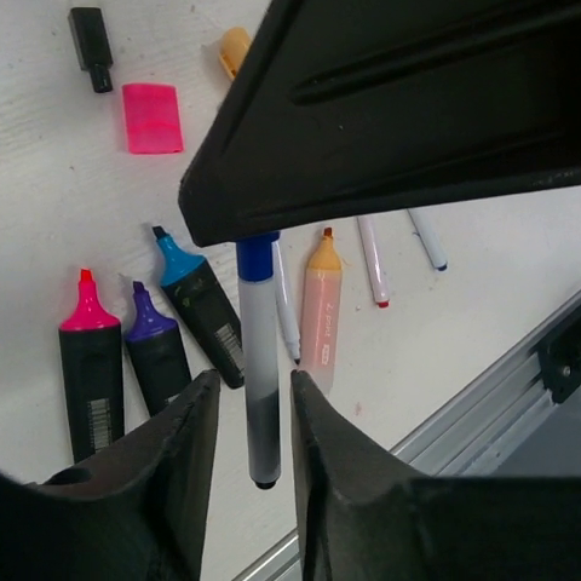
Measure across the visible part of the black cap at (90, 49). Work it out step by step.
True span ≈ 1.3 cm
Edge pixels: (77, 53), (108, 45)
Apparent span = √((108 - 77)² + (53 - 45)²) = 32 px
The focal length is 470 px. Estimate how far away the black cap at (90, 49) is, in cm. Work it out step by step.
Depth = focal length × true span / apparent span = 470 × 1.3 / 32 = 19.1 cm
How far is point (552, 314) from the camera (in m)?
0.439
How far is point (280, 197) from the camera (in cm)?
8.8
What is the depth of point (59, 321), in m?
0.222
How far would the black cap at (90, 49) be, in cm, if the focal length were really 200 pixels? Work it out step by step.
Depth = focal length × true span / apparent span = 200 × 1.3 / 32 = 8.1 cm
